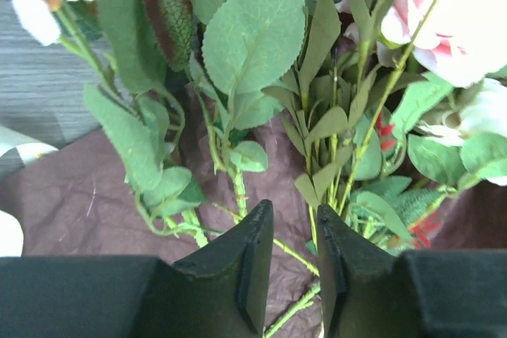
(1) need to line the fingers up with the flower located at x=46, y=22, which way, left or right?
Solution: left
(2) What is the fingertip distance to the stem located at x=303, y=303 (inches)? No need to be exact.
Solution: 6
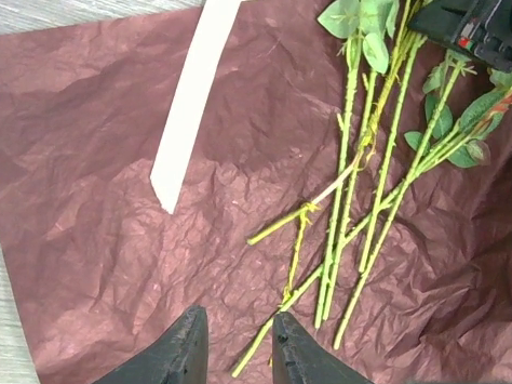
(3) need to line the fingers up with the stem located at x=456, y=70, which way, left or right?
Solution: right
